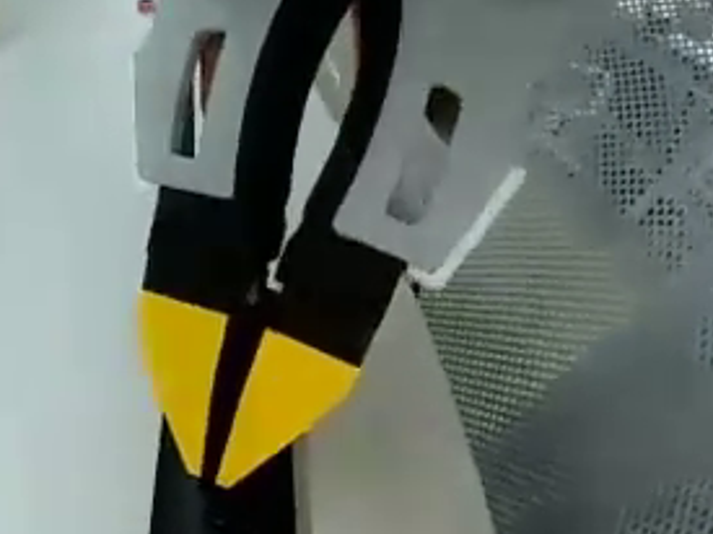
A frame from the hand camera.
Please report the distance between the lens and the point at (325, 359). Close to 4.4 in.
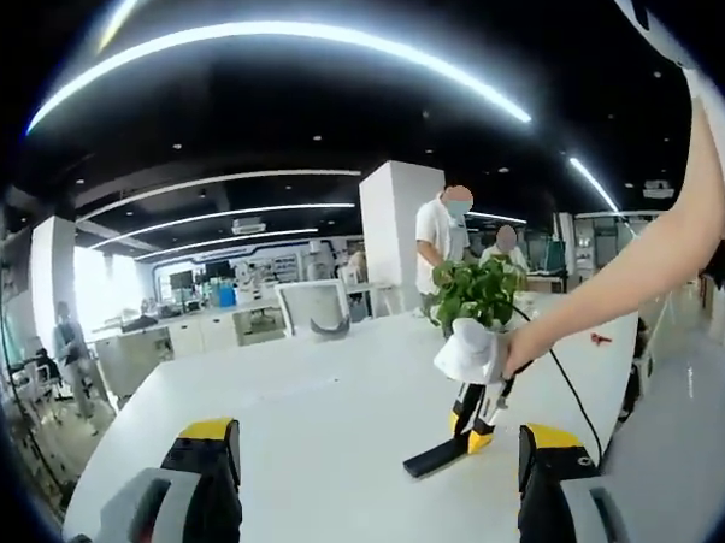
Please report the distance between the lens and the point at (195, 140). Close to 82.7 in.
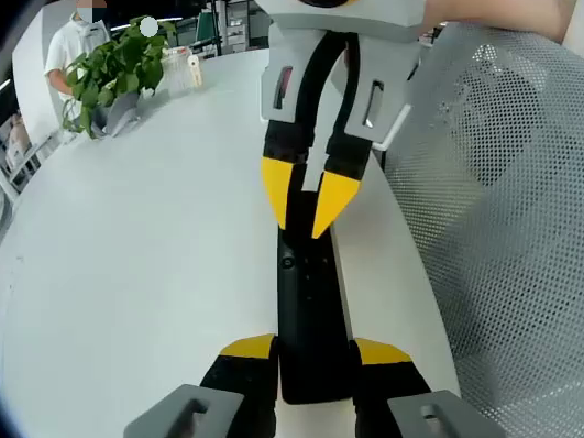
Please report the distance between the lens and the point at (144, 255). Close to 6.9 in.
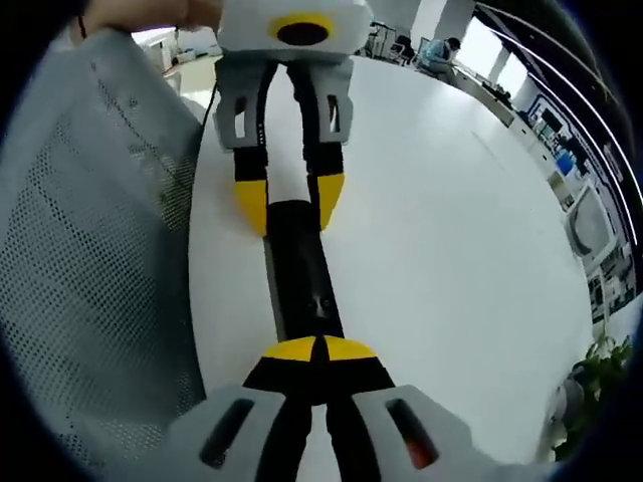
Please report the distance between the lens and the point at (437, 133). Close to 12.3 in.
